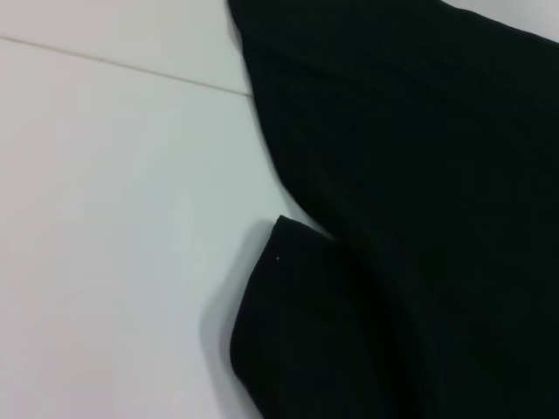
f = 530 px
1. Compute the depth of pixel (293, 228) in camera coordinates. No need to be exact.
Approximately 29 cm.
2. Could you estimate how far the shirt at (410, 219) is from the camera? No need to be exact.
Approximately 33 cm.
3. Is pixel (251, 195) less than 70 cm from the camera? Write 1 for yes and 0 for no.
1
4. Can you tell how far pixel (403, 81) is from the camera? No need to be exact.
Approximately 46 cm.
